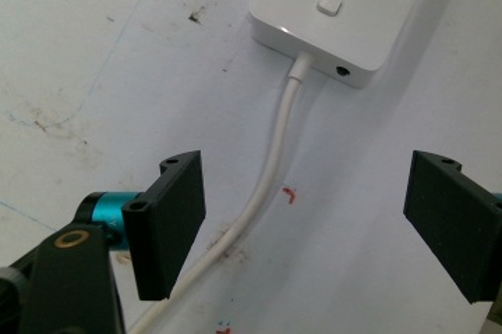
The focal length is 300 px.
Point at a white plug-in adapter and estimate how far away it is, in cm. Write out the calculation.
Position in the image: (345, 31)
Edge pixels: (262, 43), (392, 43)
Span in pixels = 392 - 262 = 130 px
Physical span: about 8.0 cm
Depth = focal length * physical span / span in pixels = 300 * 8.0 / 130 = 18.5 cm
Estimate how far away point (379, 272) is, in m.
0.19
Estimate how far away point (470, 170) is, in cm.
19.6
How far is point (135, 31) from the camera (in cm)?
20.6
